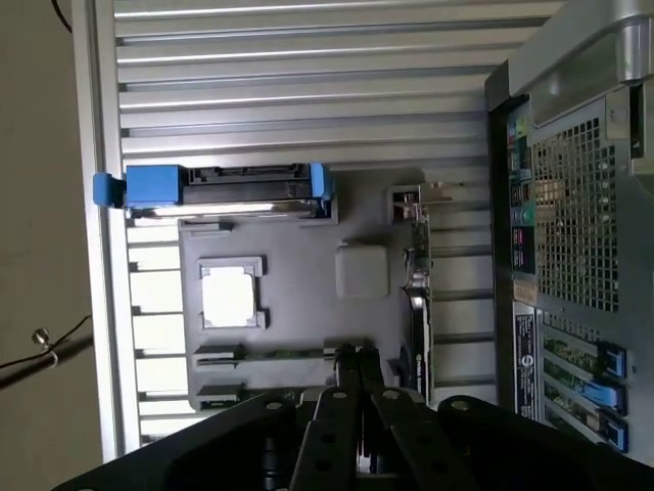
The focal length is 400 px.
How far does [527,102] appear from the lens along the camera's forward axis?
30.1cm

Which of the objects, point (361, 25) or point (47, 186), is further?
point (47, 186)

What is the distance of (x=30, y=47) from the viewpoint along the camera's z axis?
118.6cm

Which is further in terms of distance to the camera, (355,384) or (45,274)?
(45,274)

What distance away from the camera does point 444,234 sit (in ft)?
1.173

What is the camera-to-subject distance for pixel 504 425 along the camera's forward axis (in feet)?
0.305

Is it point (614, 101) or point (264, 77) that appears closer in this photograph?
point (614, 101)

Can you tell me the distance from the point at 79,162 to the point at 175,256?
1.060 metres

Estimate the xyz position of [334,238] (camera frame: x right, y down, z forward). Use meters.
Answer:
(0.007, -0.010, 0.349)

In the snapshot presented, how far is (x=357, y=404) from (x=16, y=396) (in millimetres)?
1521

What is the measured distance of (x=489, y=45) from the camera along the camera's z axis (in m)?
0.348

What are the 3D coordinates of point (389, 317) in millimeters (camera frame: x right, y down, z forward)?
(55, 59, 351)

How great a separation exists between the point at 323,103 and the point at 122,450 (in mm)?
366

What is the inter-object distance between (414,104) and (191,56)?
20.2 centimetres

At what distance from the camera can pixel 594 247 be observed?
234 mm

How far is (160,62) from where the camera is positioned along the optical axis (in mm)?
355

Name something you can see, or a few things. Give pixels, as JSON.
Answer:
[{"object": "thin dark cable", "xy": [62, 339]}]

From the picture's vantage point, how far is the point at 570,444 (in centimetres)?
8.4
